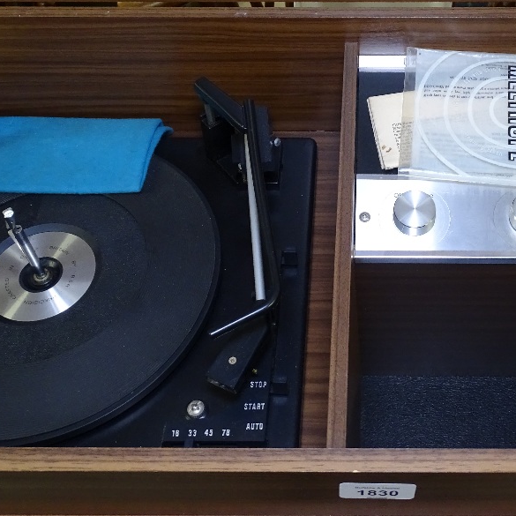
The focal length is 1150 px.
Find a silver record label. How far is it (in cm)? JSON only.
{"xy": [44, 292], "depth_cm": 88.2}
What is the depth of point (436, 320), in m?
0.97
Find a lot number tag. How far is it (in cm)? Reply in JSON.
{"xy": [377, 491], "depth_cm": 78.0}
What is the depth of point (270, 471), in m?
0.75
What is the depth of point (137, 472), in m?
0.74
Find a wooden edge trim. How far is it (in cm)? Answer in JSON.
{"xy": [344, 258], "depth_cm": 86.3}
